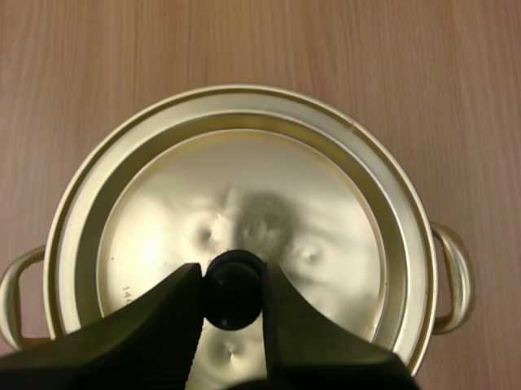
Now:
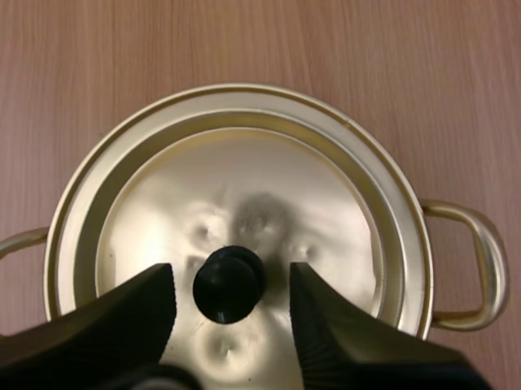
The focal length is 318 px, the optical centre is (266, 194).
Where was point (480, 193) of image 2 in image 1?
[468, 210]
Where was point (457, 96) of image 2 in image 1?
[447, 119]
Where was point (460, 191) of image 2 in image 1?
[448, 208]
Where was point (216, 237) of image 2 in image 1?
[219, 241]
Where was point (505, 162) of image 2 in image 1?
[491, 182]
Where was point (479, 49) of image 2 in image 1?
[468, 76]
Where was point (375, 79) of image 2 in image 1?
[371, 102]
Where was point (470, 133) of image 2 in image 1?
[459, 154]
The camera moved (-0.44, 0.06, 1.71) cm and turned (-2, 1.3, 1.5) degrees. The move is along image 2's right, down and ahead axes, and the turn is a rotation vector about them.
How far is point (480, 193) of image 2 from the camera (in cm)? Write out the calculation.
Same point in image 1: (468, 210)
Lens distortion: small
With the camera's turn undone = (468, 210) rotated by (2, -1.3, -1.5) degrees = (458, 194)
Parallax in x = 458 − 480 = -22 px
Pixels from centre = 458 − 266 = 192 px
Depth = (focal length × move right − pixels from centre × move ahead) ÷ parallax = (318 × (-0.44) − 192 × 1.71) ÷ (-22) = (-139.92 − 328.32) ÷ (-22) = -468.24 ÷ (-22) = 21.3 cm
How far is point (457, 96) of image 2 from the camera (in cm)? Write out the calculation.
Same point in image 1: (447, 119)
Lens distortion: small
With the camera's turn undone = (447, 119) rotated by (2, -1.3, -1.5) degrees = (437, 104)
Parallax in x = 437 − 457 = -20 px
Pixels from centre = 437 − 266 = 171 px
Depth = (focal length × move right − pixels from centre × move ahead) ÷ parallax = (318 × (-0.44) − 171 × 1.71) ÷ (-20) = (-139.92 − 292.41) ÷ (-20) = -432.33 ÷ (-20) = 21.6 cm
